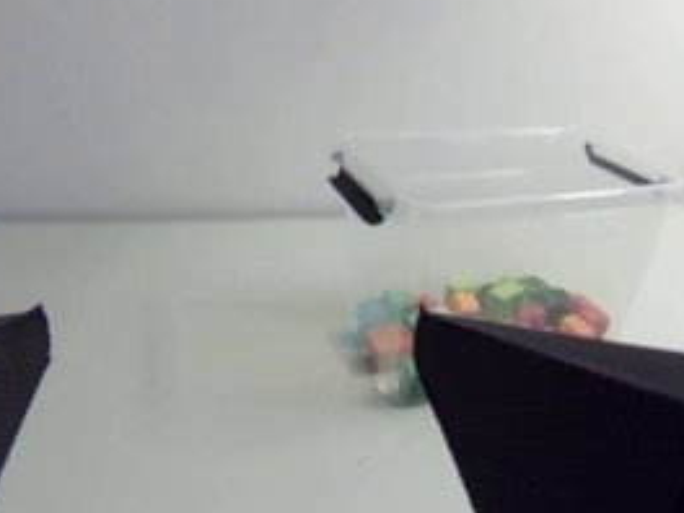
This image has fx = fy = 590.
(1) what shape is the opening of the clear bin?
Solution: roughly rectangular
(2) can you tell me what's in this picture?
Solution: a clear plastic bin with colorful blocks in the bottom sits on a white surface, with two dark gripper fingers in the foreground.
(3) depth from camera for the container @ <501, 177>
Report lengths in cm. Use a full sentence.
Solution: By my estimate, the container @ <501, 177> is 58 cm from the camera.
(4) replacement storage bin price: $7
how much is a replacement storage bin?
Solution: $7
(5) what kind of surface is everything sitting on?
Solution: a plain white surface
